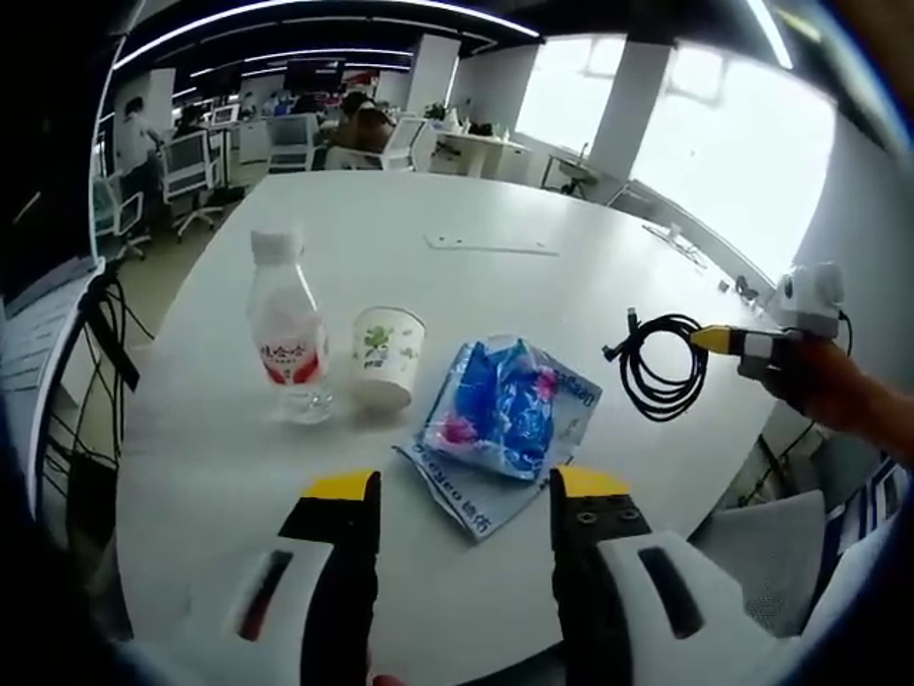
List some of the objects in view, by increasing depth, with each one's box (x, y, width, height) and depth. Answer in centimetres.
- clear plastic bottle: [247, 230, 86, 194], 15.9 cm
- blue plastic package: [418, 339, 139, 143], 24.8 cm
- white paper cup: [353, 306, 73, 106], 25.2 cm
- white office chair: [267, 113, 51, 60], 178.8 cm
- white office chair: [326, 119, 101, 53], 205.6 cm
- white office chair: [411, 121, 26, 52], 249.3 cm

